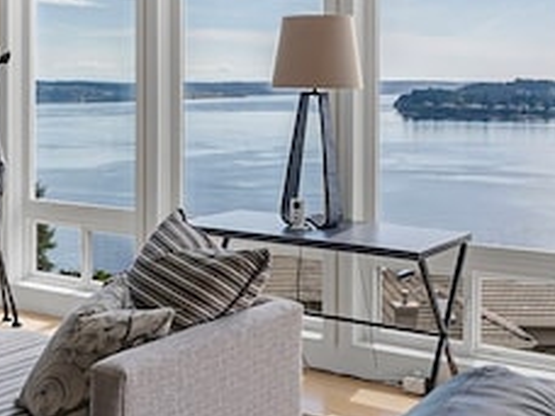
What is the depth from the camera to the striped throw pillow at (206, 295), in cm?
246.1
